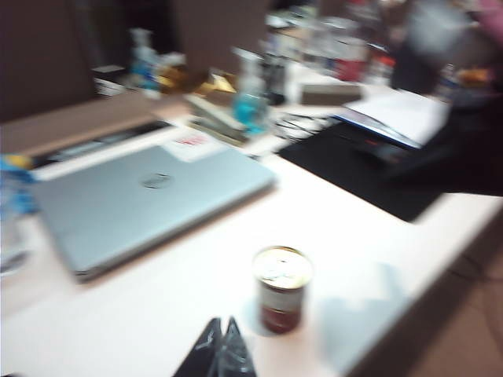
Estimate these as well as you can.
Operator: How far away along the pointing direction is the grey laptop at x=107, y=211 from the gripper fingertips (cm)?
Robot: 34.8 cm.
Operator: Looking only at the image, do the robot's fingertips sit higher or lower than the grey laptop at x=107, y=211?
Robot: Lower.
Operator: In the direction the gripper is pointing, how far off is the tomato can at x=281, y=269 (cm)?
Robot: 20.2 cm.
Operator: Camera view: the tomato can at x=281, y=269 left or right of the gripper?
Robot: Right.
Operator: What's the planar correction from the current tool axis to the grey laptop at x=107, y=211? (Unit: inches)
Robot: Left: 7.9 in and down: 7.3 in.
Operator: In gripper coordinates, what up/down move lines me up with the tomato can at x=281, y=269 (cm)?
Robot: Down: 15.7 cm.
